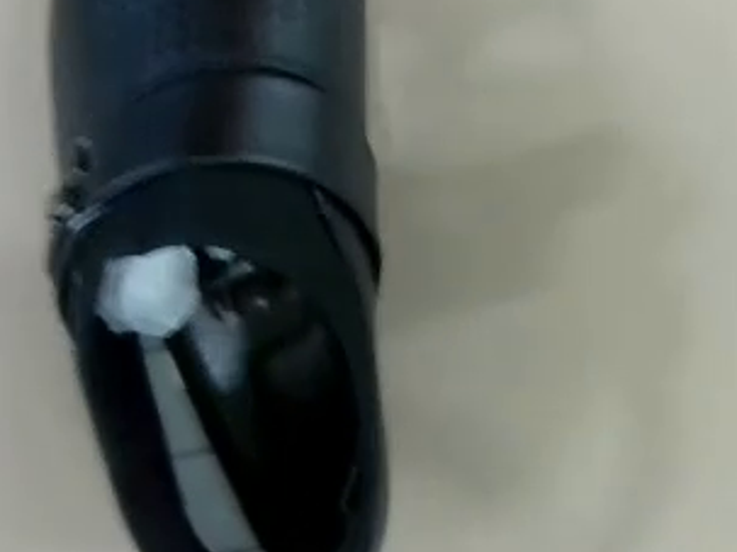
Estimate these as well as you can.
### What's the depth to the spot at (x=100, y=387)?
It's roughly 19.2 centimeters from the lens.

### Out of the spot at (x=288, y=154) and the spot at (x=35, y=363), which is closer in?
It's the spot at (x=288, y=154).

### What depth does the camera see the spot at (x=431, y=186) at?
Its depth is about 26.7 centimeters.

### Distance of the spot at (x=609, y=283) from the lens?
Roughly 27.6 centimeters.

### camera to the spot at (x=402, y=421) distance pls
Maybe 28.3 centimeters.

